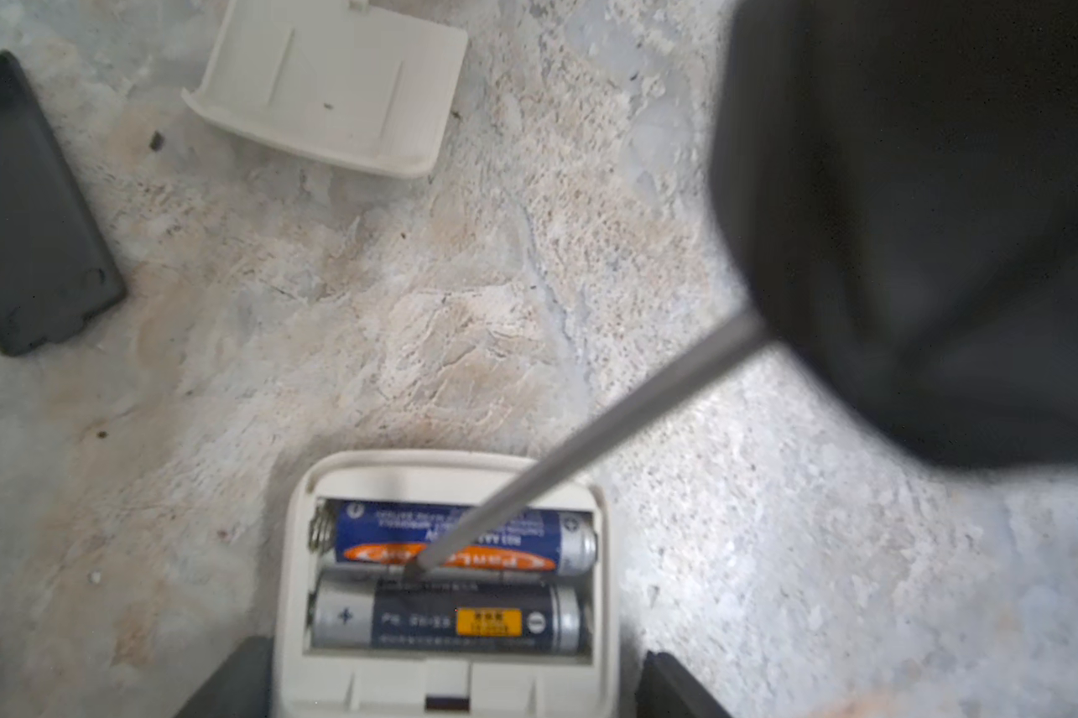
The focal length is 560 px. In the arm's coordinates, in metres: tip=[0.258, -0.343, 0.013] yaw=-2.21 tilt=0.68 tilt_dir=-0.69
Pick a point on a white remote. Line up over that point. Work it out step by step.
White remote: pixel (431, 691)
Spot straight below the gripper: (455, 668)
Gap right in the image ≈ -0.004 m
Gap up in the image ≈ 0.001 m
Image right, in the arm's axes = (cos(yaw), sin(yaw)) = (cos(-2.21), sin(-2.21)) = (-0.597, -0.803)
Image up, in the arm's axes = (-sin(yaw), cos(yaw)) = (0.803, -0.597)
Move = gap right × image right + gap up × image up = -0.004 × (-0.597, -0.803) + 0.001 × (0.803, -0.597) = (0.003, 0.003) m
Target = tip + move = (0.258, -0.343) + (0.003, 0.003) = (0.261, -0.340) m
Length of the move = √(0.003² + 0.003²) = 0.004 m
Lined up to begin with (within 0.02 m)? 0.004 < 0.02, so yes
